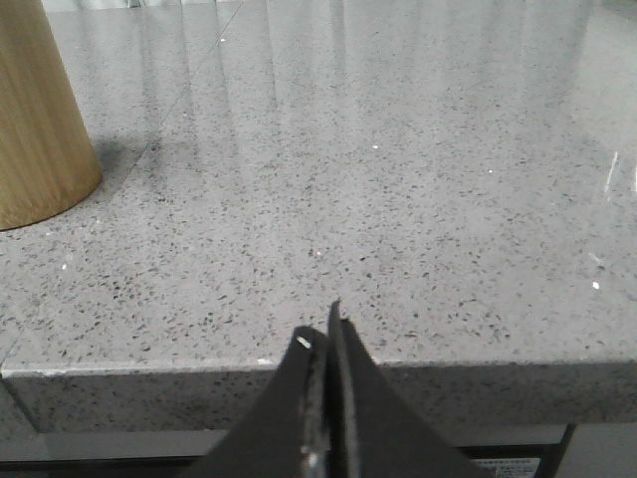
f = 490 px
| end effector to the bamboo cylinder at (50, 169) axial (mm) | 143 |
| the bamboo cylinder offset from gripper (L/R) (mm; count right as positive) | -137 |
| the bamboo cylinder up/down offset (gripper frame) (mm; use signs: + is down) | -11 |
